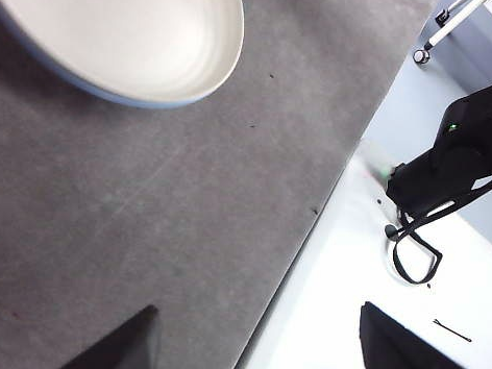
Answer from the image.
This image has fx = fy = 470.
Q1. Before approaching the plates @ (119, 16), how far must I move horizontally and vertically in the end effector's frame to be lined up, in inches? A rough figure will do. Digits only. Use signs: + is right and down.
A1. (-5, -3)

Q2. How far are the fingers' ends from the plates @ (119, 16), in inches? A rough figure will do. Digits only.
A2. 14

